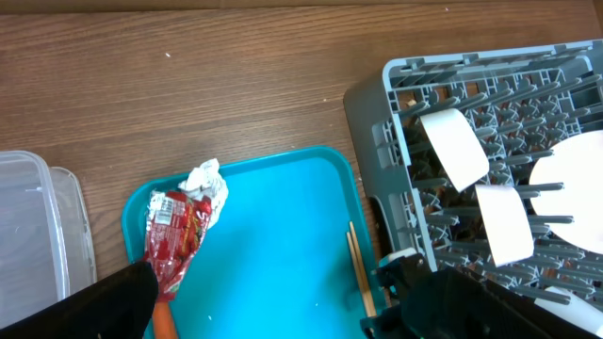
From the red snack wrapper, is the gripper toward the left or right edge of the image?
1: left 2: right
2
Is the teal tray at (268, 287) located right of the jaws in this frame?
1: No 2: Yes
1
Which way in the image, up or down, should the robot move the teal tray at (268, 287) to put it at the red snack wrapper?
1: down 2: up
2
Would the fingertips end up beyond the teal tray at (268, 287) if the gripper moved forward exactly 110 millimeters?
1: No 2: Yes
1
